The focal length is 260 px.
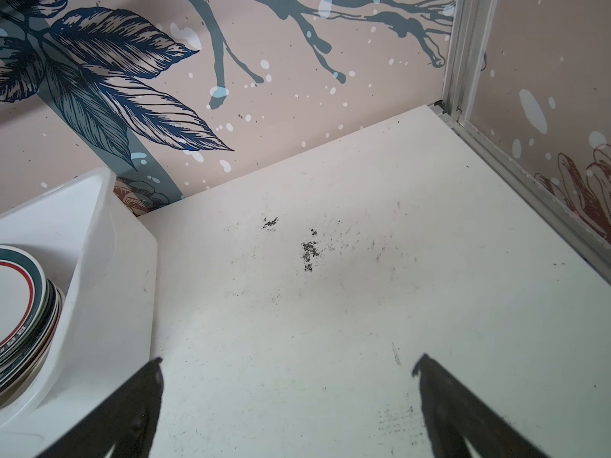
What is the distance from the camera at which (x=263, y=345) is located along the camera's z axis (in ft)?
1.050

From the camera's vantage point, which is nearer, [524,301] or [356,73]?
[524,301]

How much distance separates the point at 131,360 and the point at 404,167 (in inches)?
18.09

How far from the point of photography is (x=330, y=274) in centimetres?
35.1

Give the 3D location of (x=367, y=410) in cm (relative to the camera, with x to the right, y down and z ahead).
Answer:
(6.1, 16.9, 26.2)

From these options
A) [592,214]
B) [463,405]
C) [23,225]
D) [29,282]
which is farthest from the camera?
[29,282]

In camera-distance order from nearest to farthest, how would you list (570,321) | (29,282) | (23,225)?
1. (570,321)
2. (23,225)
3. (29,282)

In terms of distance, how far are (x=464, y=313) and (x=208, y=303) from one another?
0.323m

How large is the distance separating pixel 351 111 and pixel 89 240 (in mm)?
455

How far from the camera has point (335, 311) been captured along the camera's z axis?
32.3 cm

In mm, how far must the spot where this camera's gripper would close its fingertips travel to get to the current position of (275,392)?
231

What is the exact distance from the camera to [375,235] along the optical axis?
36.7 centimetres

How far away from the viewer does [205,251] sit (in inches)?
16.79

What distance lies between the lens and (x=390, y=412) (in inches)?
10.11

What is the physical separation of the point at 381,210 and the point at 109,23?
45.0 cm

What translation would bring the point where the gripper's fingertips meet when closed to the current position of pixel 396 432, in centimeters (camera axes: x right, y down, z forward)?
(9.1, 12.9, 15.3)

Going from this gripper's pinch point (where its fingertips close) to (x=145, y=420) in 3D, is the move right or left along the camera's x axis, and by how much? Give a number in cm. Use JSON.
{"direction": "left", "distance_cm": 4.5}

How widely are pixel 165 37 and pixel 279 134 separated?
0.222m

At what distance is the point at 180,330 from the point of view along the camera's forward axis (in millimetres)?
358

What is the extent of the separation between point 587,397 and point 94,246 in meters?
0.504

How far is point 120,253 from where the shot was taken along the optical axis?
336mm

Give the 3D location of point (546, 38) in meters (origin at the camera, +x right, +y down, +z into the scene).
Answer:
(0.285, -0.213, 0.319)

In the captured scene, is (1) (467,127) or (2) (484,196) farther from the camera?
(1) (467,127)

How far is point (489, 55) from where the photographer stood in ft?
1.352

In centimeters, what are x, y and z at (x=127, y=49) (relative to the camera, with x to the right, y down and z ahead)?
(-25.7, -24.3, 35.3)

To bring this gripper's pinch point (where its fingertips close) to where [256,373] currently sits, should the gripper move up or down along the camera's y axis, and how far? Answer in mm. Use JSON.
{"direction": "down", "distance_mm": 111}

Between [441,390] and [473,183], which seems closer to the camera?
[441,390]
